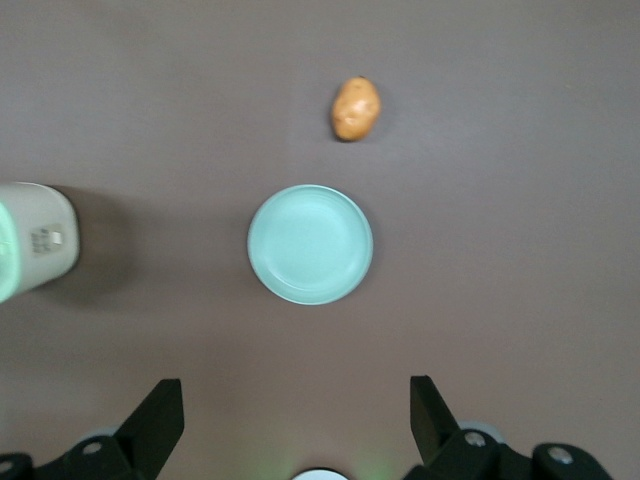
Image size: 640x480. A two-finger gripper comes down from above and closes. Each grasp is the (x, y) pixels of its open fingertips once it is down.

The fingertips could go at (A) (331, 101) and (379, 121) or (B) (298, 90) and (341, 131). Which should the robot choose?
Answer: A

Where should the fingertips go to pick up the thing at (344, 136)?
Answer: [[330, 97], [380, 125]]

